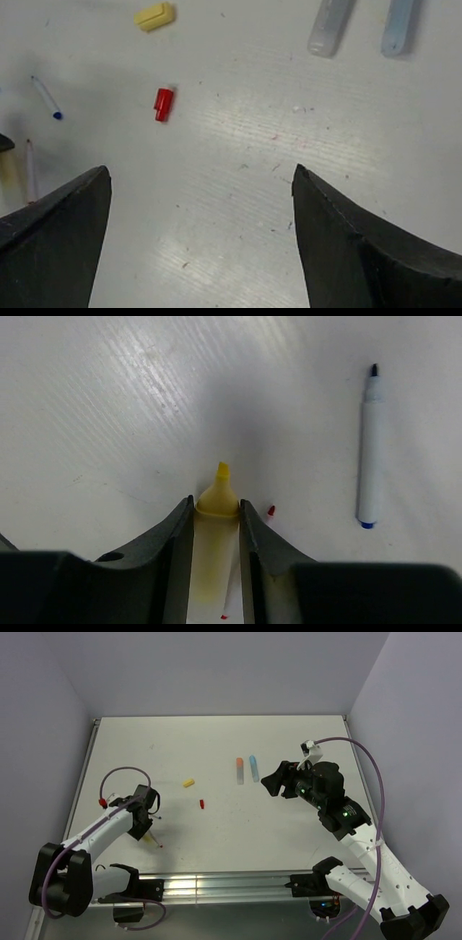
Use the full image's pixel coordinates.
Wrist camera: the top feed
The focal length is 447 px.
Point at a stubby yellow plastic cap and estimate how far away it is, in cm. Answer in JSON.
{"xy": [153, 17], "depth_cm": 49.6}
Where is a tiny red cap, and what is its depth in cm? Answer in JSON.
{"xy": [163, 103], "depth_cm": 46.4}
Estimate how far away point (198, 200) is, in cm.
42.8
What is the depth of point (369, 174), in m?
0.358
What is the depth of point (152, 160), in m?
0.466
